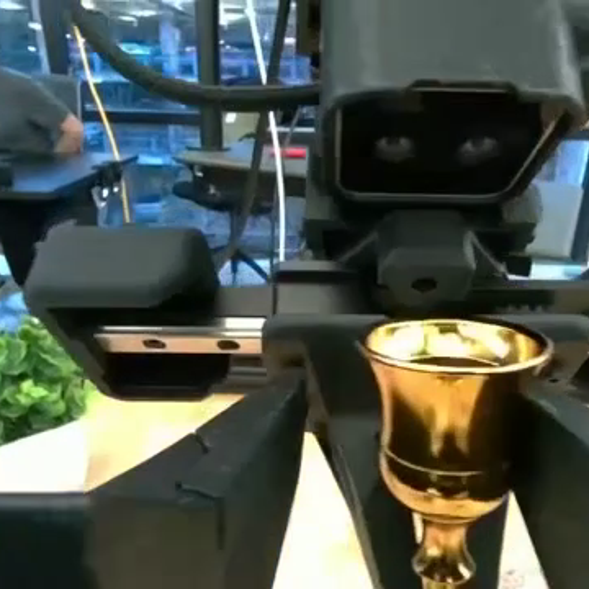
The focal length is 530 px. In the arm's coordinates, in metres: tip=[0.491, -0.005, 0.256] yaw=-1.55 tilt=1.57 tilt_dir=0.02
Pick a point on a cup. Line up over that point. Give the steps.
Cup: at (452, 408)
Going straight down, the gripper lands at: (399, 392)
Error right in the image ≈ 0.008 m
Error up in the image ≈ -0.017 m
Image right, in the arm's axes = (cos(yaw), sin(yaw)) = (cos(-1.55), sin(-1.55)) = (0.021, -1.000)
Image up, in the arm's axes = (-sin(yaw), cos(yaw)) = (1.000, 0.021)
Move = error right · image right + error up · image up = 0.008 · (0.021, -1.000) + (-0.017) · (1.000, 0.021) = (-0.017, -0.008) m
New position = tip + move = (0.491, -0.005) + (-0.017, -0.008) = (0.474, -0.013) m
Distance to move = √((-0.017)² + (-0.008)²) = 0.019 m
Lined up before the move (within 0.02 m)? 0.019 < 0.02, so yes
